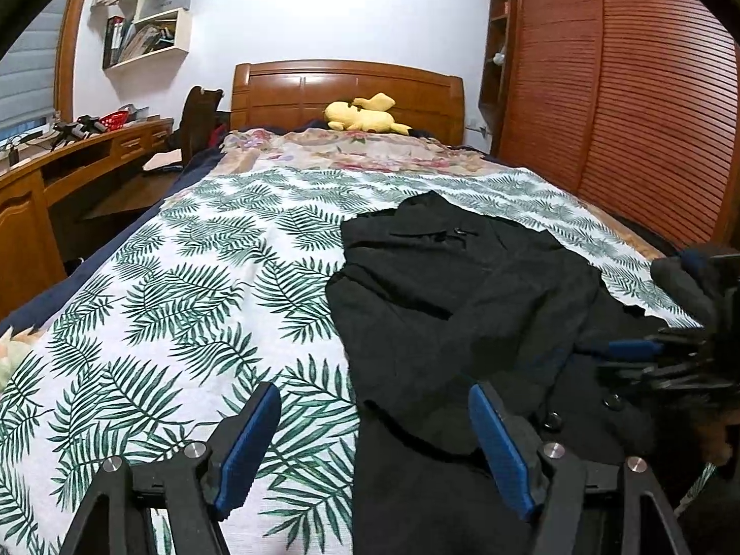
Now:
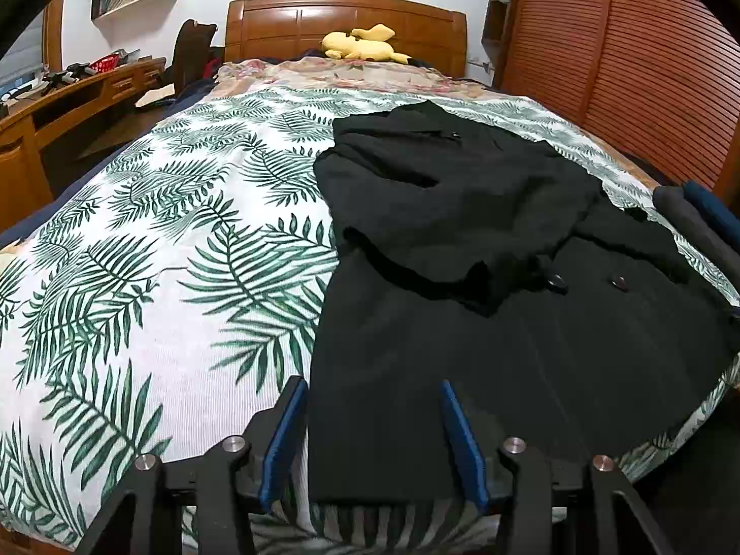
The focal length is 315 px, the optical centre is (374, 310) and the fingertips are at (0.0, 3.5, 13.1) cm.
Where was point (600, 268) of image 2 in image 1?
[596, 389]
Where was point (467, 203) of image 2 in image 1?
[476, 351]
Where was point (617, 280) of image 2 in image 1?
[611, 399]
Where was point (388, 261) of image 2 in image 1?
[407, 434]
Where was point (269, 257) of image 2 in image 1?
[294, 412]
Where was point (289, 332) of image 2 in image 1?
[324, 501]
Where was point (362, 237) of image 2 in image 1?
[382, 412]
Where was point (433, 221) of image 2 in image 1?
[446, 381]
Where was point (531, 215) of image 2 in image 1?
[534, 342]
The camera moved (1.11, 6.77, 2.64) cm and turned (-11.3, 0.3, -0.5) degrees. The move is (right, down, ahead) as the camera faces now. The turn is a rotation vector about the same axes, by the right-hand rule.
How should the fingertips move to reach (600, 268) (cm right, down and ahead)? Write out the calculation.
In image 1: (596, 389)
Lens distortion: too large to triangulate
Depth by eye: about 22.8 cm
Right of the camera: about 20.4 cm
Down from the camera: about -3.7 cm
Offset = (right, down, depth) - fingertips = (20.4, -3.7, 22.8) - (0.0, 3.5, 13.1) = (20.4, -7.2, 9.7) cm
Is that point where the fingertips would close? no
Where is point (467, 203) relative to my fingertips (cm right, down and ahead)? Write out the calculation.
In image 1: (476, 351)
Lens distortion: too large to triangulate
Depth by eye: about 22.8 cm
Right of the camera: about 7.2 cm
Down from the camera: about -8.3 cm
Offset = (right, down, depth) - fingertips = (7.2, -8.3, 22.8) - (0.0, 3.5, 13.1) = (7.2, -11.8, 9.7) cm
Is that point where the fingertips would close? no
